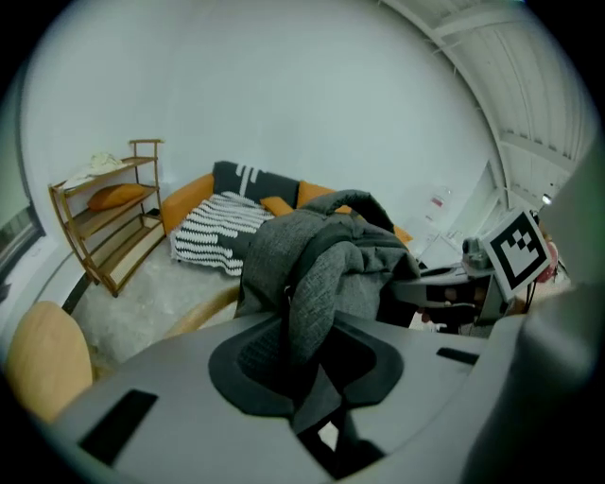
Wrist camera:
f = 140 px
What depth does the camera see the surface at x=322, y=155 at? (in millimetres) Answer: Around 1335mm.
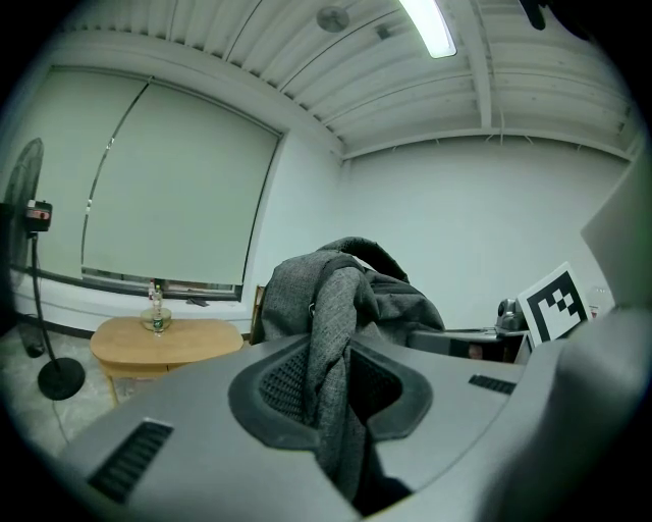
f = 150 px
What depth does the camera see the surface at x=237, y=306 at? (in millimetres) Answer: Around 1867mm.
